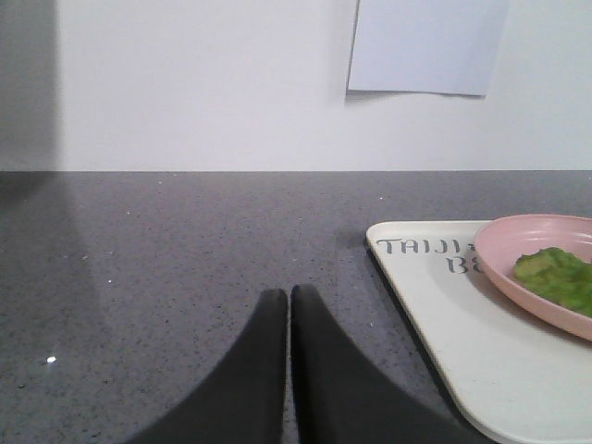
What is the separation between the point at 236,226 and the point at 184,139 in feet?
0.713

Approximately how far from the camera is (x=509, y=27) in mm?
623

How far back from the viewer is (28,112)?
1.987ft

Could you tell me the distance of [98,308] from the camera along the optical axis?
0.331m

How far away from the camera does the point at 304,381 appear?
0.261 ft

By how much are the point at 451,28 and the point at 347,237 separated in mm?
347

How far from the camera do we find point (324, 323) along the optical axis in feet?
0.308

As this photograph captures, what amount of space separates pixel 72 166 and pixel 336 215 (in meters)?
0.382

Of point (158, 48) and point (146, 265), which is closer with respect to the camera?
point (146, 265)

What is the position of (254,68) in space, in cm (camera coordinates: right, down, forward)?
(-3.8, -17.9, 61.6)

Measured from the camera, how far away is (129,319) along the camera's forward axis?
320 millimetres

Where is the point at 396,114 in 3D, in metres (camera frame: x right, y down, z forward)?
(0.163, -0.126, 0.654)

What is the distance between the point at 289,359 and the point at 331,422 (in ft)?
0.303

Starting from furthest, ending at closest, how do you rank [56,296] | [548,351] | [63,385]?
1. [56,296]
2. [548,351]
3. [63,385]

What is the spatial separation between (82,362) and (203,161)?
16.07 inches

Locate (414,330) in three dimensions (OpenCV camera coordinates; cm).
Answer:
(9.1, 8.9, 31.6)

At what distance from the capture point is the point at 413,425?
0.200 ft

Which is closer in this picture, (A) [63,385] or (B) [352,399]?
(B) [352,399]

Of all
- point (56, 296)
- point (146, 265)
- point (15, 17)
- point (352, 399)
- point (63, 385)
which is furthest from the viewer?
point (15, 17)

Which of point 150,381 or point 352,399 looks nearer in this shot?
point 352,399

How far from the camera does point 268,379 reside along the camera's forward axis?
7.4 cm

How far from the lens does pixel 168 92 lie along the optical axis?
2.021 feet

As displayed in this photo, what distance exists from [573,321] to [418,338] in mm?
96
